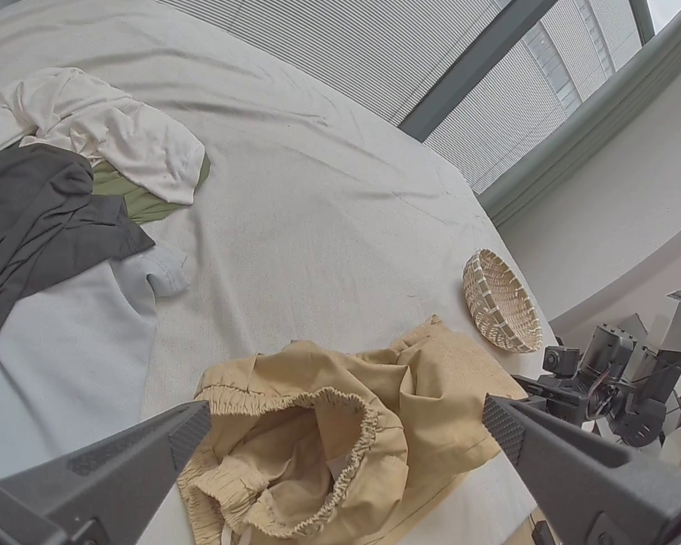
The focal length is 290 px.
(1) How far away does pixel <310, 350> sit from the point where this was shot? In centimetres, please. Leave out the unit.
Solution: 25.8
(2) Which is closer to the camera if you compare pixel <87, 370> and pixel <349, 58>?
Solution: pixel <87, 370>
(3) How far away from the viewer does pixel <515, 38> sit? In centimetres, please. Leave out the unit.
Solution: 96.3
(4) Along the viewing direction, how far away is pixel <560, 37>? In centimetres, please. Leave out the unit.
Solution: 98.1
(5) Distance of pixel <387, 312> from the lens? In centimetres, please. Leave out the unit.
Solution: 46.5
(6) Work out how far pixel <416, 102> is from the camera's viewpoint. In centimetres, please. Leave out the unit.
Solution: 133.5
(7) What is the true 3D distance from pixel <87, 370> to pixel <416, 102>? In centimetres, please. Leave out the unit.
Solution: 161.1
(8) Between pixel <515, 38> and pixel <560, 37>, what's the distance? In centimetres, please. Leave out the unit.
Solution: 34.3
